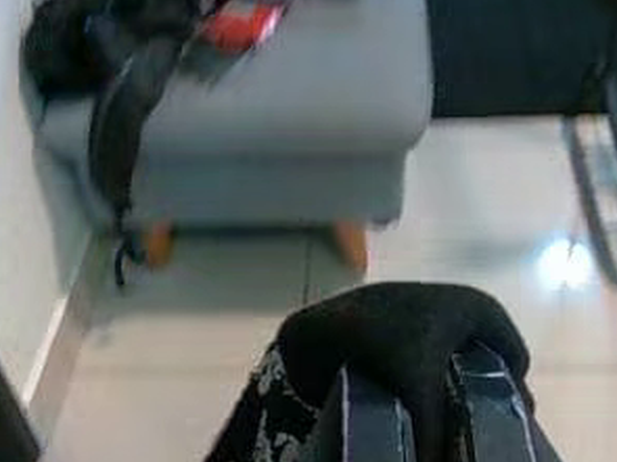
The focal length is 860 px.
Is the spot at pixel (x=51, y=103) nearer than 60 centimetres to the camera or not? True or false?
false

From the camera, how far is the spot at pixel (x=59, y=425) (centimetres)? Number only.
118.0

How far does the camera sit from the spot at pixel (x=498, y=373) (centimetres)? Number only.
9.3

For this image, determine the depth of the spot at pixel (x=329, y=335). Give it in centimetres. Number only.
10.7

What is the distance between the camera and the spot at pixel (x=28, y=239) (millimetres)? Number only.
1142

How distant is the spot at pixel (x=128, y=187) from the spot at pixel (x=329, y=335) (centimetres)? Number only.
108.0

